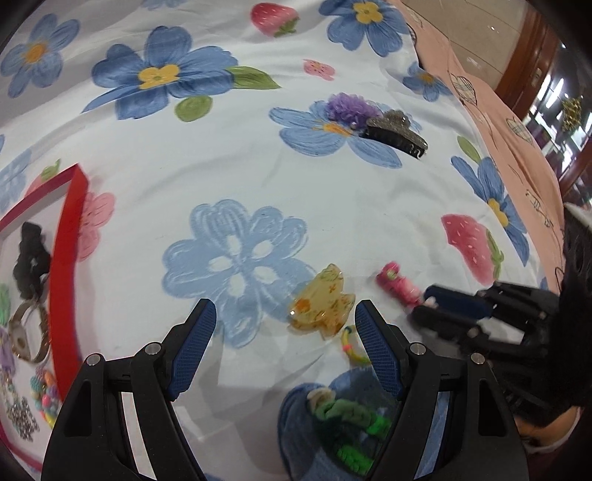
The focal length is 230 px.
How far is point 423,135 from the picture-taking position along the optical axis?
1.141 feet

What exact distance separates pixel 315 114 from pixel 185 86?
7.90 inches

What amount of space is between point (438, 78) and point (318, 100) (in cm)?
34.4

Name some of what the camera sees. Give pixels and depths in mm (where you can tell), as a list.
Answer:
- bedsheet (221, 166): 192 mm
- red tray (68, 236)

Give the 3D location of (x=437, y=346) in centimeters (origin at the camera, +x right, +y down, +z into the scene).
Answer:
(11.5, 7.8, 13.2)

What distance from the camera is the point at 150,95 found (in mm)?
237

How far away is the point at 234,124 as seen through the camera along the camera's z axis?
230 mm

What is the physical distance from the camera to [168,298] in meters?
0.134

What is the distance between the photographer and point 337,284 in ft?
0.436

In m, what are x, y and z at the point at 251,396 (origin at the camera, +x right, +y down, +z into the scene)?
(-0.019, 0.088, 0.108)

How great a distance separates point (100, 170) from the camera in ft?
0.577

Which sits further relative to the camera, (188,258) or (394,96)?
(394,96)

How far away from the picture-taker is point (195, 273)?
14.6cm

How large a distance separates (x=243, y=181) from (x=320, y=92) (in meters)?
0.266

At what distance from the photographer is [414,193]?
0.214m

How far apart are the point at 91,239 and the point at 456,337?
28.2cm

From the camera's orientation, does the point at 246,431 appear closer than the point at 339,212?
Yes

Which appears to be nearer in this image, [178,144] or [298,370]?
[298,370]
